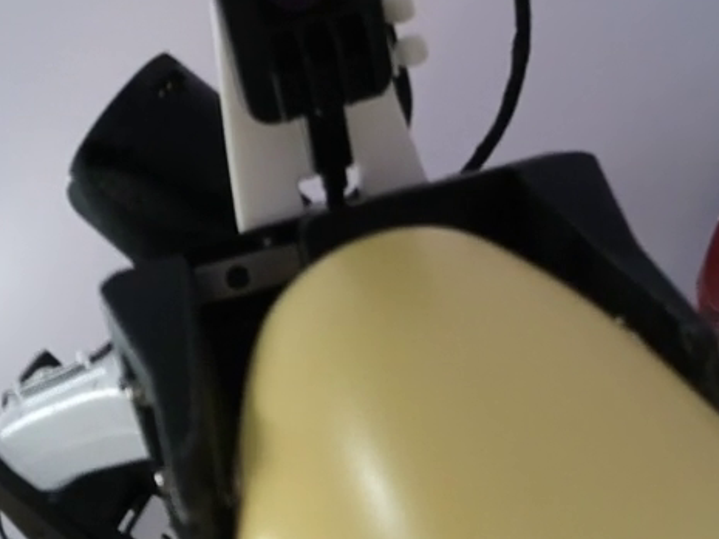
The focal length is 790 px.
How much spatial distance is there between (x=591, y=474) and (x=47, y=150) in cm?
73.2

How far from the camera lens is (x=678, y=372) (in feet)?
0.417

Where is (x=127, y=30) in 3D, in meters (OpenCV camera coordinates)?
(-0.216, -0.222, 0.697)

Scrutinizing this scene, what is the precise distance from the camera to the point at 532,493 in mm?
78

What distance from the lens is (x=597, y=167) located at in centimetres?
17.6

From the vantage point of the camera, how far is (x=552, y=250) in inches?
6.72

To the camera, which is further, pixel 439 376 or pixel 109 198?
pixel 109 198

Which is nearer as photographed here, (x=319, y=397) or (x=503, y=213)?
(x=319, y=397)

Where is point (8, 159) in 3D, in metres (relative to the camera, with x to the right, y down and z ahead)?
(-0.343, -0.106, 0.726)

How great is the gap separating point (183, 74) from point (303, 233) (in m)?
0.107

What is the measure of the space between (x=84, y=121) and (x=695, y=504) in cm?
72.0

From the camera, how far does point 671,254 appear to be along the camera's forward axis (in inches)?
28.24

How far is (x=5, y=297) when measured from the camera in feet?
2.461

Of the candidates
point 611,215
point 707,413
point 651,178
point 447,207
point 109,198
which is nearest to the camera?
point 707,413

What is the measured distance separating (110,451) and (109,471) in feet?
0.326

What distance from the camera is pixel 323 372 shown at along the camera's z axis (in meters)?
0.111

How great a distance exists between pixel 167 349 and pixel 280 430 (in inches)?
1.61

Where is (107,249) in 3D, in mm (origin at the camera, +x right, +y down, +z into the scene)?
(-240, -18, 730)

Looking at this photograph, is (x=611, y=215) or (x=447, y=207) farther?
(x=447, y=207)

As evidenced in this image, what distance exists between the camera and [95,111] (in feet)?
2.335

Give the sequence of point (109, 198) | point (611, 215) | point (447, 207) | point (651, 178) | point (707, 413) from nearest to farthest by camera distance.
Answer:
point (707, 413) → point (611, 215) → point (447, 207) → point (109, 198) → point (651, 178)

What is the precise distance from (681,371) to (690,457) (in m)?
0.046

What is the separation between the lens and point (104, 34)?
700mm
